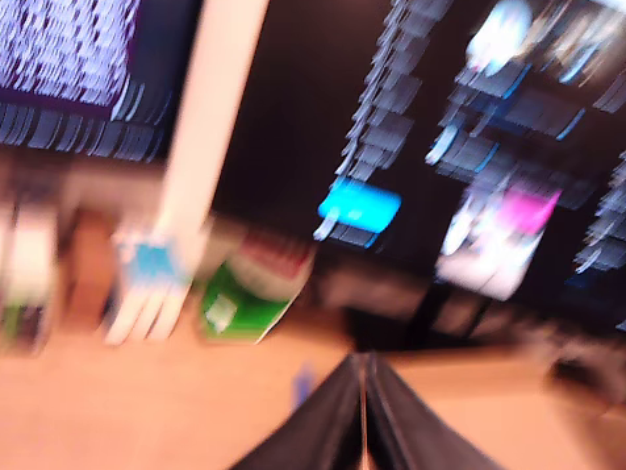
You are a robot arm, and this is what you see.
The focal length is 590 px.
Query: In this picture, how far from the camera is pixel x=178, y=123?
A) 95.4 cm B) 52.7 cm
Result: B
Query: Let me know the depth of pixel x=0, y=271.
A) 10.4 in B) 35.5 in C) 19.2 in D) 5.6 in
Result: C
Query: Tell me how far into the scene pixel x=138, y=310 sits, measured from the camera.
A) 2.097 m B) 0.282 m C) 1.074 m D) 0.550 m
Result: D
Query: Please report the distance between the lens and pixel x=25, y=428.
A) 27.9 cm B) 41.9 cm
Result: B
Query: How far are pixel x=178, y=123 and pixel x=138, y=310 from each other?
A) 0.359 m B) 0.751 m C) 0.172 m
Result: C
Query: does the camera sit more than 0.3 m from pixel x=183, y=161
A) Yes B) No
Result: A
